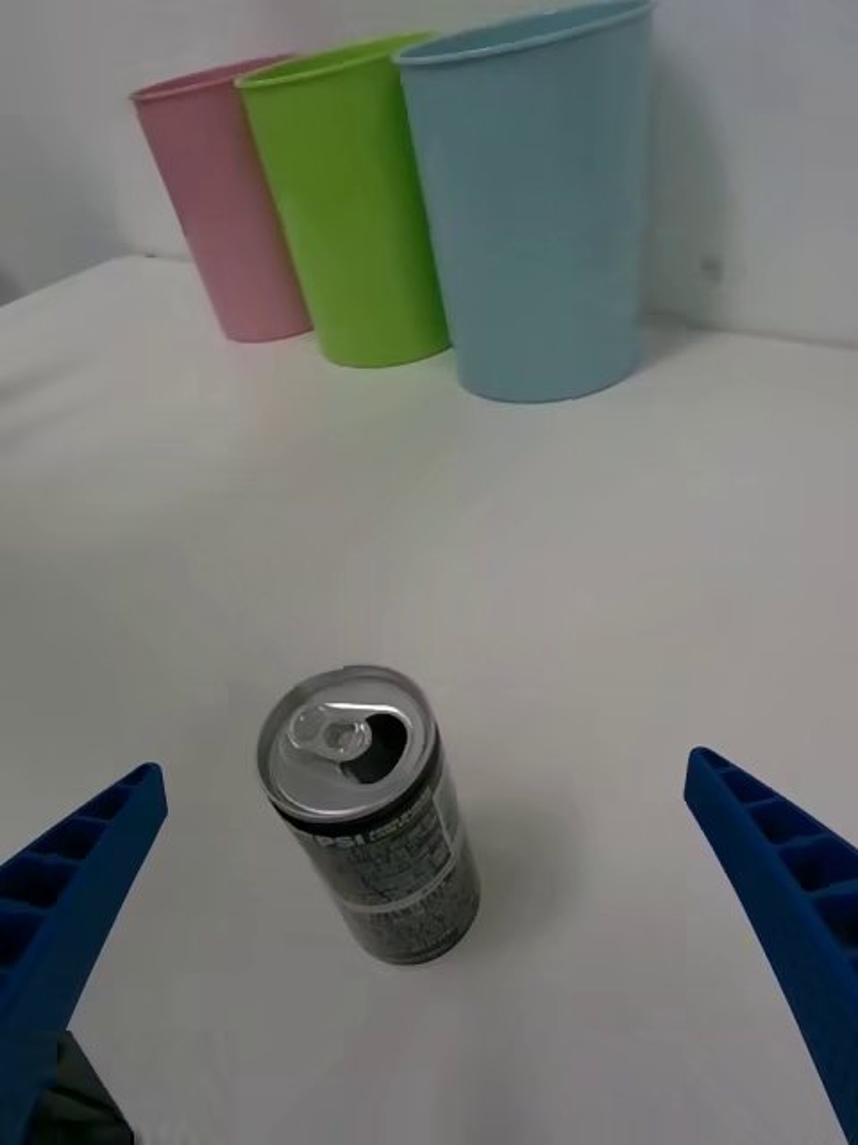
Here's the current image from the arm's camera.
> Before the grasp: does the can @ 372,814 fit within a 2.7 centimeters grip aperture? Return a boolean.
false
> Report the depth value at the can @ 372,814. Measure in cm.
Somewhere near 18.1 centimeters.
